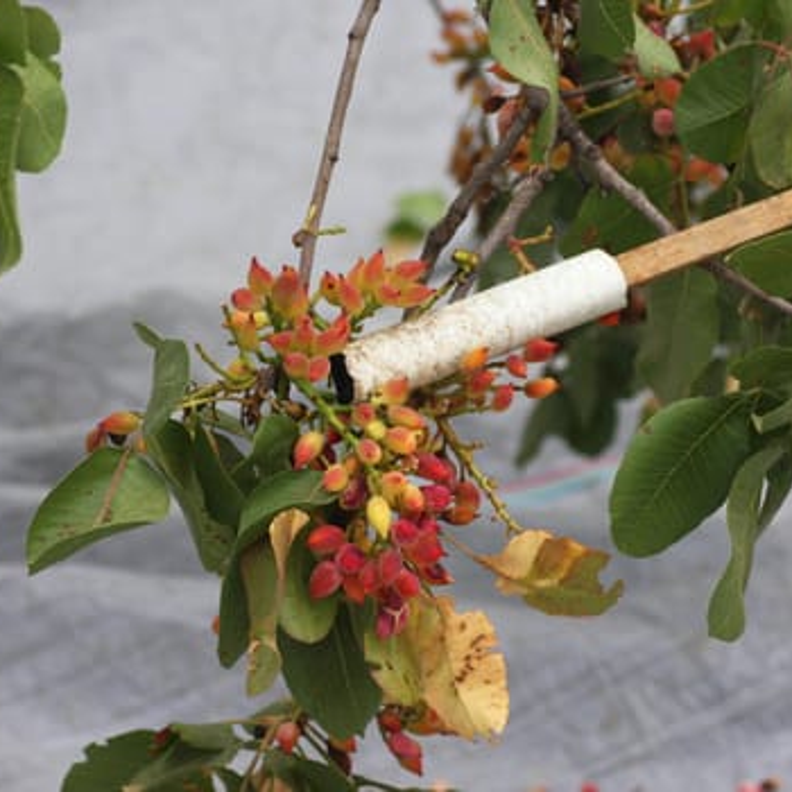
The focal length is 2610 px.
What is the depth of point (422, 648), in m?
1.206
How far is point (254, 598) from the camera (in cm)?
115.0
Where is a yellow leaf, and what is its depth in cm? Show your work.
Pixel: (553, 573)
Opposite edges: (480, 557), (621, 594)
Apparent size = sqrt((621 - 480)^2 + (594 - 557)^2) = 146 px
True size ≈ 6.8 cm
Depth = focal length * true size / apparent size = 2610 * 6.8 / 146 = 121.6 cm
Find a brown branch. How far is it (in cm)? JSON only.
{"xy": [664, 220], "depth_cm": 137.6}
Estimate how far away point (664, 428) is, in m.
1.234
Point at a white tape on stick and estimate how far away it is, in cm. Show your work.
Pixel: (489, 322)
Opposite edges: (349, 374), (623, 274)
Apparent size = sqrt((623 - 349)^2 + (374 - 274)^2) = 292 px
True size ≈ 13.8 cm
Depth = focal length * true size / apparent size = 2610 * 13.8 / 292 = 123.3 cm
